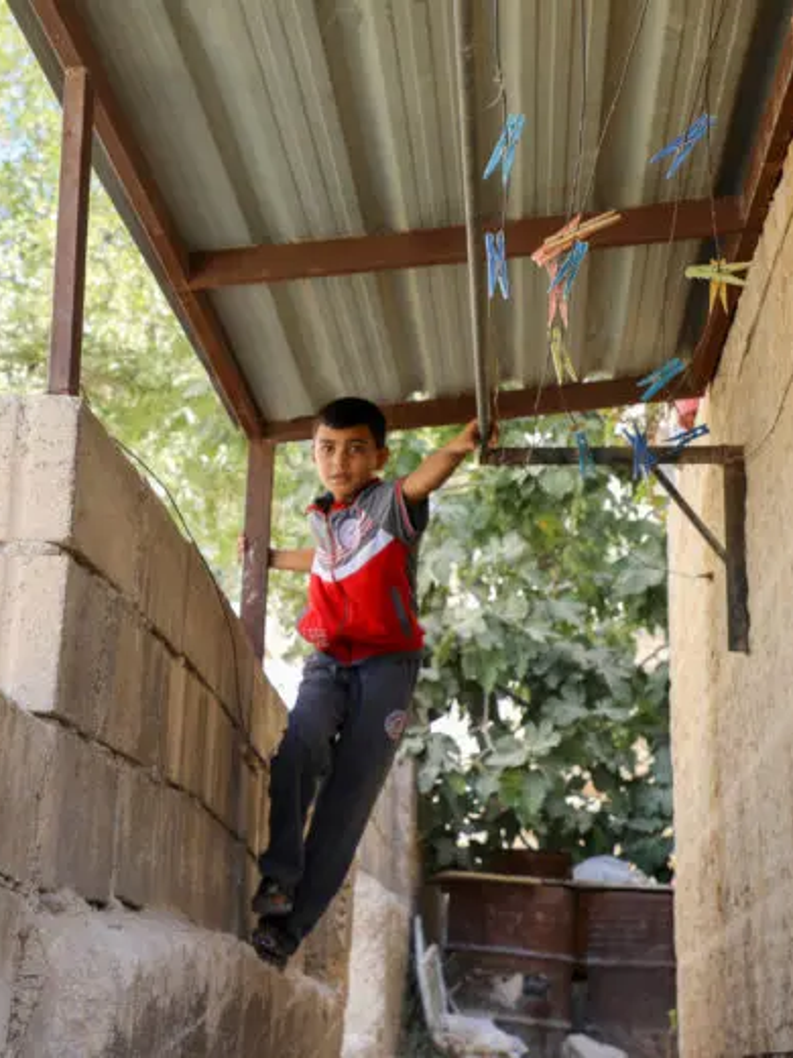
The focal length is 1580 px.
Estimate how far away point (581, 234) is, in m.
3.631
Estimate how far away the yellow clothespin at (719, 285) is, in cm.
412.5
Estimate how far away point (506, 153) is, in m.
3.125
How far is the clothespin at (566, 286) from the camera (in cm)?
358.6
